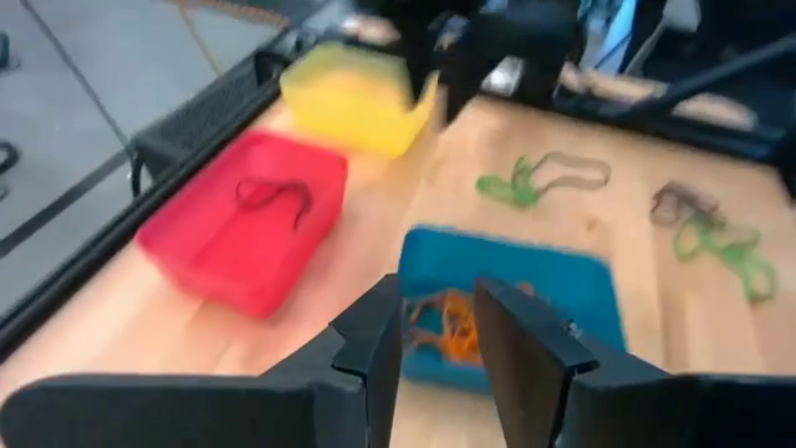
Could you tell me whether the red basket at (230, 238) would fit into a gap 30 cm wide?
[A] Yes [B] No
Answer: A
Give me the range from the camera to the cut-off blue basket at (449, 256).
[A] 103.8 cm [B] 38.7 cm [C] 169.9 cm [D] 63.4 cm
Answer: B
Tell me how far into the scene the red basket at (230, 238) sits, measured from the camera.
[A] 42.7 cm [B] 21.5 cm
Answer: A
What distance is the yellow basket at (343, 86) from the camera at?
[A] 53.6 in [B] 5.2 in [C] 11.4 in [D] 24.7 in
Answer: D
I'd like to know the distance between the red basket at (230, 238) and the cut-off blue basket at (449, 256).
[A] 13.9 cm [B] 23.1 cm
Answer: B
